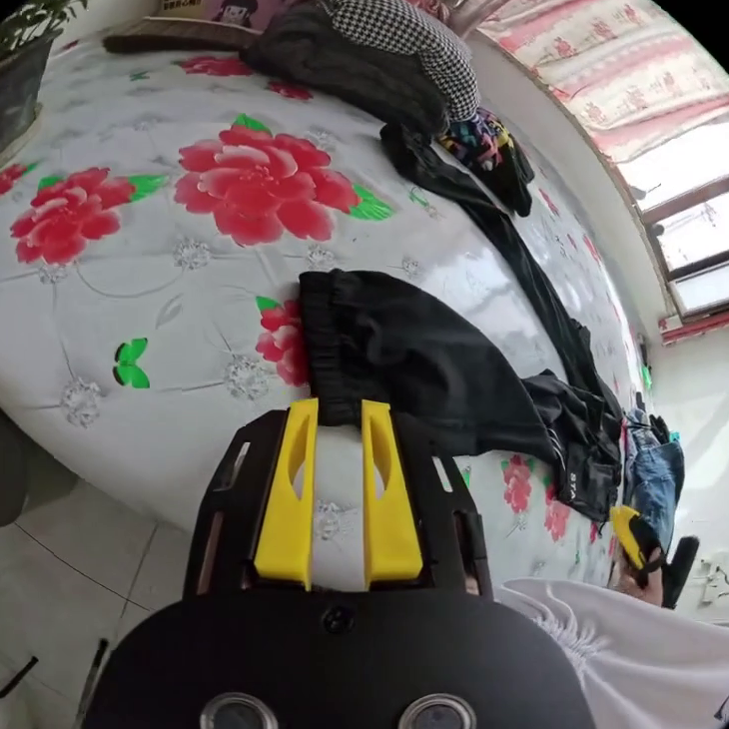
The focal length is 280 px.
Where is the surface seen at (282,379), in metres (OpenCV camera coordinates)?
(-0.066, 0.011, 0.219)

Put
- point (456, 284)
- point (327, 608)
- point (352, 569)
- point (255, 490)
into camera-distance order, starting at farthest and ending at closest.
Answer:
point (456, 284) → point (352, 569) → point (255, 490) → point (327, 608)

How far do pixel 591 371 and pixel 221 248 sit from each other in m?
0.73

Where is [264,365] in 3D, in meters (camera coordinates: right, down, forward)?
(-0.079, 0.000, 0.214)

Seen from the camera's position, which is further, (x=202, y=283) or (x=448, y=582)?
(x=202, y=283)

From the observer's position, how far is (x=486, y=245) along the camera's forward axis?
0.48 metres

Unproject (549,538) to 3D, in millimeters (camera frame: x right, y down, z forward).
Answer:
(339, 294, 374)

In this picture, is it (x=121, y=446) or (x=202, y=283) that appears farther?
(x=202, y=283)

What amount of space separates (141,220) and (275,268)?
0.468 feet

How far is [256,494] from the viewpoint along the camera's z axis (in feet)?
0.23

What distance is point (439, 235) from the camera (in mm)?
404

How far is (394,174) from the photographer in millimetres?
400

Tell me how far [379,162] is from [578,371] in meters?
0.58

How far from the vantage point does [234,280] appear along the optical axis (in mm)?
225

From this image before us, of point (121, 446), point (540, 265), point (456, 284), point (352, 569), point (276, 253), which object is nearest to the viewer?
point (121, 446)

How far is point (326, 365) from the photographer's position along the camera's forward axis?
0.23 m

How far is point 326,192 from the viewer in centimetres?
31.0

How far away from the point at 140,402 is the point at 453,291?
14.92 inches

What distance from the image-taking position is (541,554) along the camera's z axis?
35.3cm

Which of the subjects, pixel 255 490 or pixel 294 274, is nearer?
pixel 255 490

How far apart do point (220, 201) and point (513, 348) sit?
0.45 metres

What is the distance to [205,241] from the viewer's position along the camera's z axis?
221 mm

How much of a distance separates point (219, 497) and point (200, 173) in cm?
33.0
